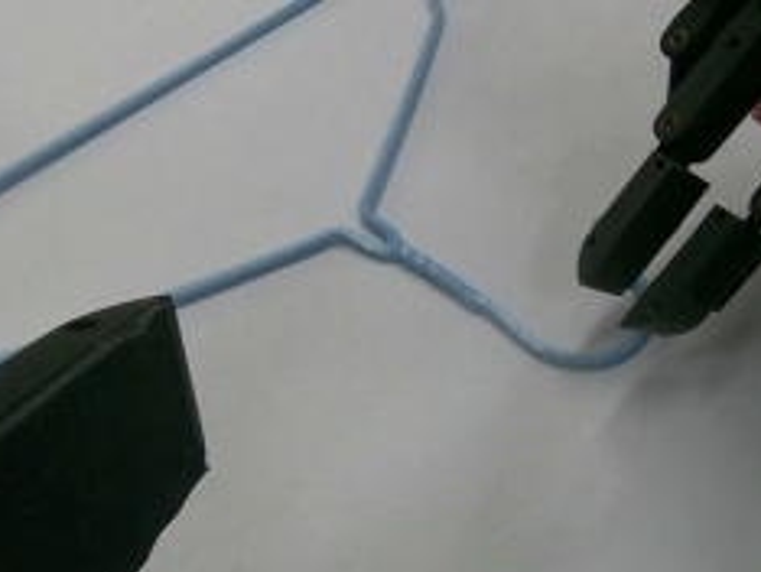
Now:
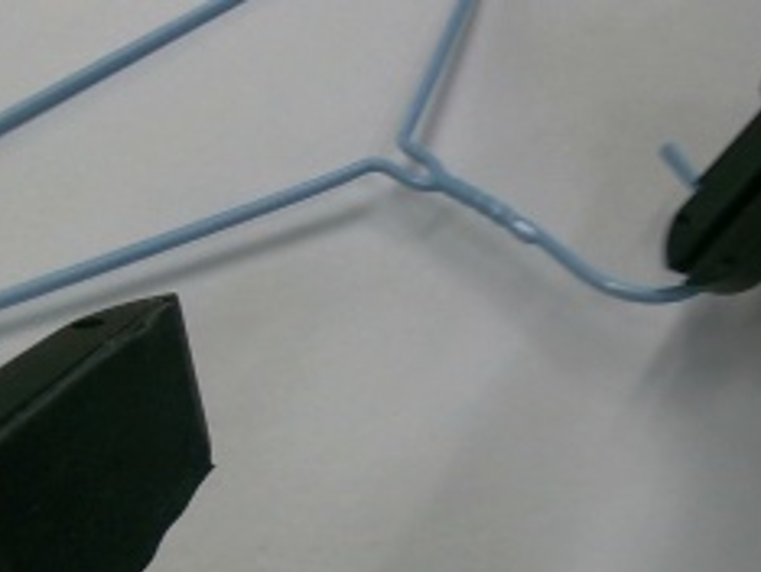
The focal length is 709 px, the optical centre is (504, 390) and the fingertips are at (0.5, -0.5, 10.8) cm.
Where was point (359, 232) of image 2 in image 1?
[325, 302]
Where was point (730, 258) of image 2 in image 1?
[657, 302]
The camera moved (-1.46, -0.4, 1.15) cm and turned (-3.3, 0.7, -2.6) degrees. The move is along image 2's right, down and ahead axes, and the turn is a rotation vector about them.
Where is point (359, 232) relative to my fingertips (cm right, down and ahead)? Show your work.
Match in image 1: (325, 302)
Lens distortion: small
With the camera's turn undone = (325, 302) rotated by (3.3, -0.7, 2.6) degrees = (319, 251)
Parallax in x = 319 - 359 = -40 px
Pixels from centre = 319 - 504 = -185 px
Depth = (focal length * move right - pixels from centre * move ahead) / parallax = (709 * (-1.46) - (-185) * 1.15) / (-40) = (-1035.14 - (-212.75)) / (-40) = -822.39 / (-40) = 20.6 cm
Right of the camera = (x - centre x) * depth / focal length = (359 - 504) * 20.6 / 709 = -4.2 cm
Down from the camera = (y - centre y) * depth / focal length = (232 - 390) * 20.6 / 709 = -4.6 cm
Offset = (right, down, depth) - fingertips = (-4.2, -4.6, 20.6) - (0.5, -0.5, 10.8) = (-4.7, -4.1, 9.8) cm
Between the fingers? no
